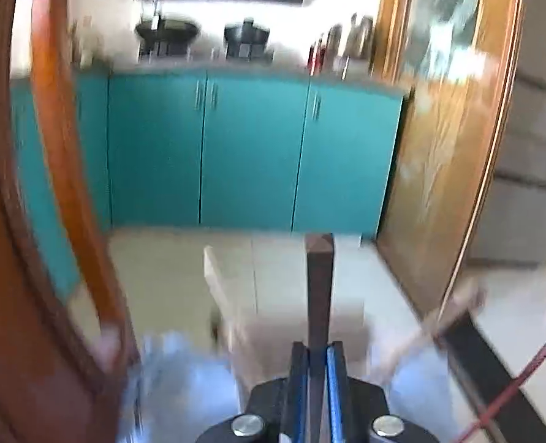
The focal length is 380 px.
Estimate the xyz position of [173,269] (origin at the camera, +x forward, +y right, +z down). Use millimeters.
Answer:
(1464, -402, 185)

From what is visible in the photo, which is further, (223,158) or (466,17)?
(223,158)

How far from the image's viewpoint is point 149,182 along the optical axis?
1.597 m

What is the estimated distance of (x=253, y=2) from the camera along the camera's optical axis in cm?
175.3

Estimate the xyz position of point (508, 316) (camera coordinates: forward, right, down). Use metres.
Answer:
(1.344, 1.005, 0.392)

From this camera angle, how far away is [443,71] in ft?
4.109

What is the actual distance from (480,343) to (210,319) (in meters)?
0.970

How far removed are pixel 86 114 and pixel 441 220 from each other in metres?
1.330

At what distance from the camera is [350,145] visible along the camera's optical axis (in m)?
1.605

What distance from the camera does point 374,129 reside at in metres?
1.580

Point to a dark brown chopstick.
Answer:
(319, 287)

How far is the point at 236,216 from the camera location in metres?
1.706

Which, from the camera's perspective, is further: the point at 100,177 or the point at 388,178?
the point at 388,178

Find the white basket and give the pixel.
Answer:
(269,330)

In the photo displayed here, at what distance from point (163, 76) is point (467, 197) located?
1.225 meters

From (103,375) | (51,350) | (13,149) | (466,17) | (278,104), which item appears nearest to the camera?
(13,149)

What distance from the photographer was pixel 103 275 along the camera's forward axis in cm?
37.0

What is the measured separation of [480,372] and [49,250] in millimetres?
1421

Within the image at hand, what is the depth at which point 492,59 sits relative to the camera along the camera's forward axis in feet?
3.071

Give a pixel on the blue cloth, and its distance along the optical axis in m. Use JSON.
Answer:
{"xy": [171, 355], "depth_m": 0.472}
